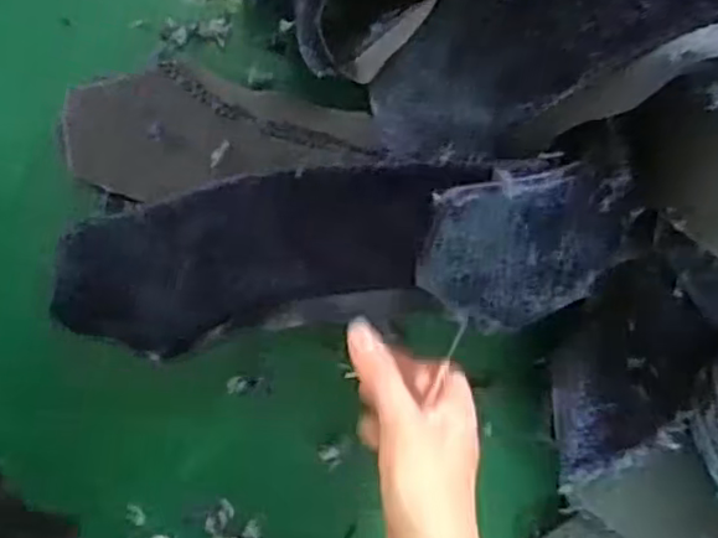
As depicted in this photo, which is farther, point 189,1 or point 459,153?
point 189,1

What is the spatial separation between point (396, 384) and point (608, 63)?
190 millimetres

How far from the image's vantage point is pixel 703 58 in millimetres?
371

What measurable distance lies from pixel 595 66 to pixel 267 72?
0.209 meters

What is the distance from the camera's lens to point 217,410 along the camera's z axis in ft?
1.722

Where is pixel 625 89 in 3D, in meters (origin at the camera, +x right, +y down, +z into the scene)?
(0.131, -0.089, 0.383)

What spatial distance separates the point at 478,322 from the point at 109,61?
0.287m

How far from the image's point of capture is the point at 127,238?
1.542ft

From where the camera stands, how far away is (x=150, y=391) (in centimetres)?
52.5

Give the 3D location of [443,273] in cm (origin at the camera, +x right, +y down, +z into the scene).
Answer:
(4.4, 0.2, 41.4)

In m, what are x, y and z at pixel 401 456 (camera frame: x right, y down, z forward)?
(0.019, 0.087, 0.366)

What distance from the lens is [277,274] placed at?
0.473m

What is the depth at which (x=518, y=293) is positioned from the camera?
41.7 centimetres

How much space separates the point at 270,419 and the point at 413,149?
0.698ft

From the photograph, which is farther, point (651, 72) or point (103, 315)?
point (103, 315)

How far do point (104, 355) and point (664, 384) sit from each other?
35.9 cm

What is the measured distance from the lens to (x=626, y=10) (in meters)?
0.374

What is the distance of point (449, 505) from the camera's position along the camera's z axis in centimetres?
36.3

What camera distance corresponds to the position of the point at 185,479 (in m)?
0.521

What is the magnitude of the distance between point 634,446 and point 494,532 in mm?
125
